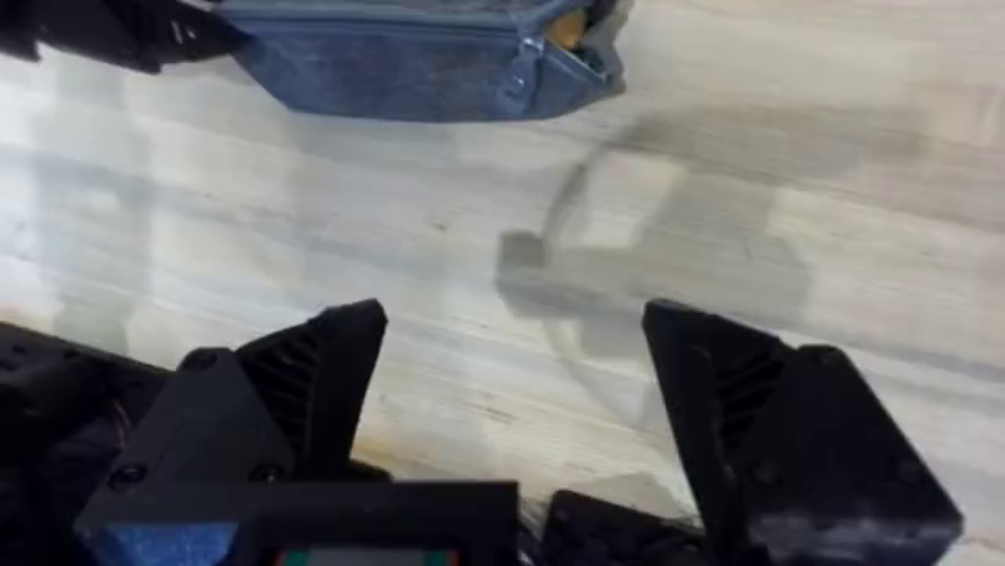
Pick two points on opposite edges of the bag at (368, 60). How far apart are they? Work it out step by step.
Physical size ≈ 21.2 cm
Endpoints: (237, 60), (600, 60)
Size in the image = 600 - 237 = 363 px
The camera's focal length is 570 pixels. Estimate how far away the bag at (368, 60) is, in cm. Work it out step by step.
Distance = focal length × physical size / size in the image = 570 × 21.2 / 363 = 33.3 cm
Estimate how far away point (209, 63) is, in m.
0.405
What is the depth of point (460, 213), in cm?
39.4
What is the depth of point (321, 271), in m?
0.423
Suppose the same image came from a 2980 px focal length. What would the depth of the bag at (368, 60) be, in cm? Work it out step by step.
Distance = focal length × physical size / size in the image = 2980 × 21.2 / 363 = 174.0 cm
